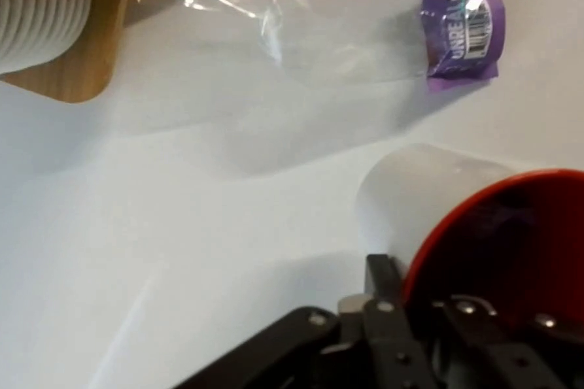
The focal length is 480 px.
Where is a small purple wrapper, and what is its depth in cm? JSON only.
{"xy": [465, 39], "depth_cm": 25.7}
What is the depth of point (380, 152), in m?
0.303
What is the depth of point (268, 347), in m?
0.107
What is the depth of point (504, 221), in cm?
21.7
